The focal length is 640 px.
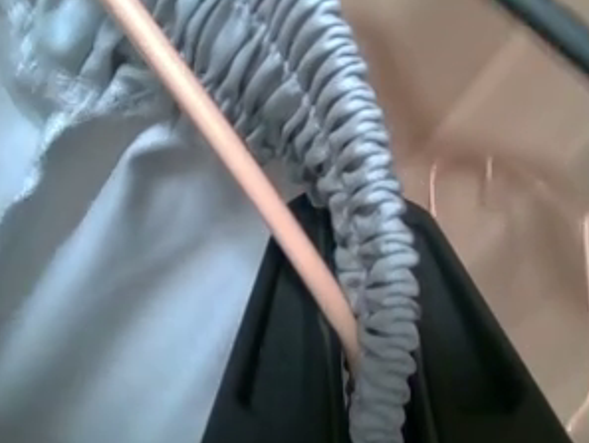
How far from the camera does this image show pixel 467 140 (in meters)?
0.559

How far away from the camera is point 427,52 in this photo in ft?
1.781

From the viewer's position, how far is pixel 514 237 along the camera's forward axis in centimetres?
59.1

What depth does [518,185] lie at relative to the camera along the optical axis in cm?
56.6

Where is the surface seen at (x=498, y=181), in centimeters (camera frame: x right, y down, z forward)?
(18.2, -3.5, 56.6)

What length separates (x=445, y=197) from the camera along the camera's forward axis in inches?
23.50

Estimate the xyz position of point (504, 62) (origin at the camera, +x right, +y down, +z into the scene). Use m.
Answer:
(0.170, -0.128, 0.518)

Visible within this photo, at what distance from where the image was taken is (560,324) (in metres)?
0.602

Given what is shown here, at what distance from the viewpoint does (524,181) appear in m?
0.562

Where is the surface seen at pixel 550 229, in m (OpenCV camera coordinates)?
(0.234, 0.007, 0.581)

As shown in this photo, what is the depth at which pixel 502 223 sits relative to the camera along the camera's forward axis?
0.586 meters

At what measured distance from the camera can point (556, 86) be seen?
51.0 cm
